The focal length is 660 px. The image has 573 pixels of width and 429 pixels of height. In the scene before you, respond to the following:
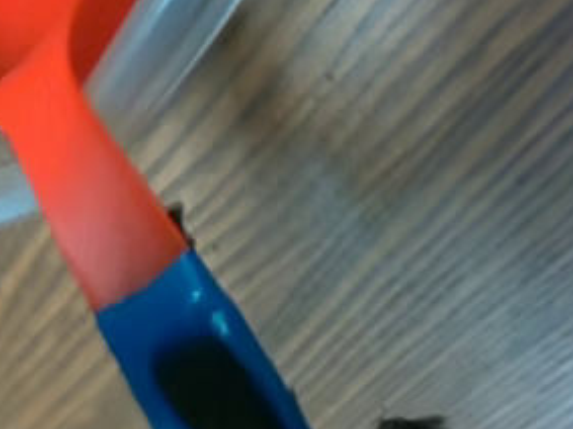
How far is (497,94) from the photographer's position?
0.170m

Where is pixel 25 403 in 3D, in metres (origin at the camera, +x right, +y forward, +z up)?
(-0.099, 0.238, -0.073)

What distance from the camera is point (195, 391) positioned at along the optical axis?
10.4 centimetres

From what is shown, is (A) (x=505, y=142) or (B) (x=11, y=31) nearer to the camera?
(B) (x=11, y=31)

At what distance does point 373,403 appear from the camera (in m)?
0.208

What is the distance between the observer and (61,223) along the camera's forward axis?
10.5cm

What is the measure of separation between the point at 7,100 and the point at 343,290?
0.388 feet

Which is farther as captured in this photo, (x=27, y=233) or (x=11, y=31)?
(x=27, y=233)

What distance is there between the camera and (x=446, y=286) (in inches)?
7.49

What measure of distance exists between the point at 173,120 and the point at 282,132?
31mm

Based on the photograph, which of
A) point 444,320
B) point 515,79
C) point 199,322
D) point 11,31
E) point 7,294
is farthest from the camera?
point 7,294

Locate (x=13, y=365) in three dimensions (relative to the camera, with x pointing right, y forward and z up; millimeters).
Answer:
(-102, 233, -57)

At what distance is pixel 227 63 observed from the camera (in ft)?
0.582

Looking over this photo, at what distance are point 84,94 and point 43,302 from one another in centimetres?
13.3

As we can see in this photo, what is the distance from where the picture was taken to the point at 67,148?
0.337 feet

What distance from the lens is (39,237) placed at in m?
0.209

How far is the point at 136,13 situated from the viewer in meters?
0.106

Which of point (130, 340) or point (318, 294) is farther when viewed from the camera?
point (318, 294)

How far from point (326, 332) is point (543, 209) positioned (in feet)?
0.219

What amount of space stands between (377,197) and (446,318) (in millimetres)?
40

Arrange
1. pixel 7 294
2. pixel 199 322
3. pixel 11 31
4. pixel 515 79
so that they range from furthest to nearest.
1. pixel 7 294
2. pixel 515 79
3. pixel 11 31
4. pixel 199 322

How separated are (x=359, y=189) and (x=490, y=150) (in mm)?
33

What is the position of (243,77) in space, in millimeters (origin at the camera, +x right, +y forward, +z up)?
(-12, 178, 37)
